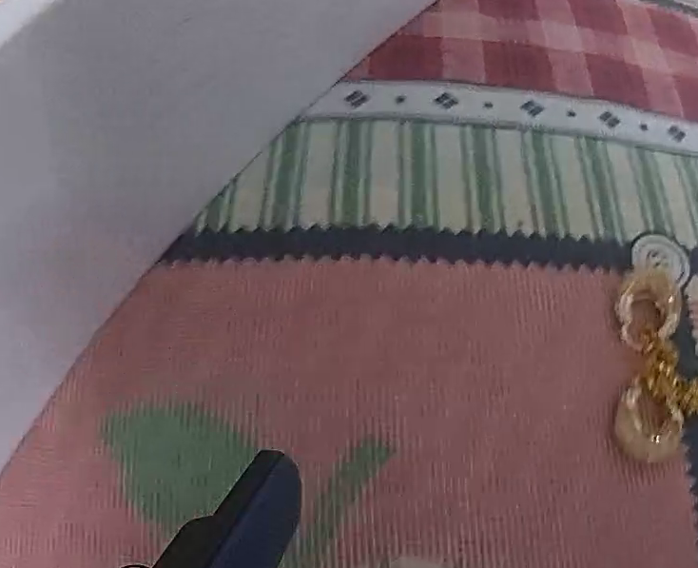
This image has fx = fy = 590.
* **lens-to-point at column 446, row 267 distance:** 176 millimetres
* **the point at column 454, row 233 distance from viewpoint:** 182 millimetres
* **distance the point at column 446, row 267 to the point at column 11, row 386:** 132 millimetres
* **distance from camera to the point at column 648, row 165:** 200 millimetres
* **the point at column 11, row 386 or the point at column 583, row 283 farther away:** the point at column 583, row 283
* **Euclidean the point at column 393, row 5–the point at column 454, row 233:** 97 millimetres
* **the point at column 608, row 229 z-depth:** 185 millimetres
